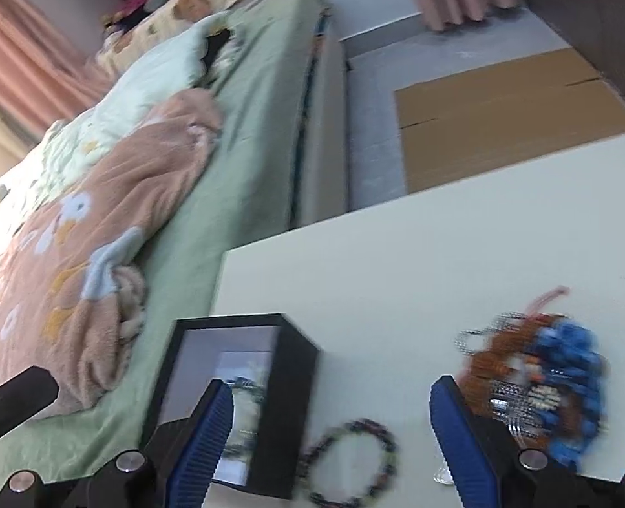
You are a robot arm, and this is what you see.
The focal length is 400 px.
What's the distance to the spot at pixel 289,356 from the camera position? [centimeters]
Its depth is about 25.6 centimeters.
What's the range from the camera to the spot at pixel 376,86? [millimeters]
Somewhere near 1411 millimeters.
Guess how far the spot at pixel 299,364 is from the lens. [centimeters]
Around 26.6 centimeters.
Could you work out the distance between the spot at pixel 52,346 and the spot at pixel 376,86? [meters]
About 1.378 meters apart.
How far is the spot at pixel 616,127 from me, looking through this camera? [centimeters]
Roughly 77.1 centimeters.
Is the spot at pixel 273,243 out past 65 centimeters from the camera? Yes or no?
no
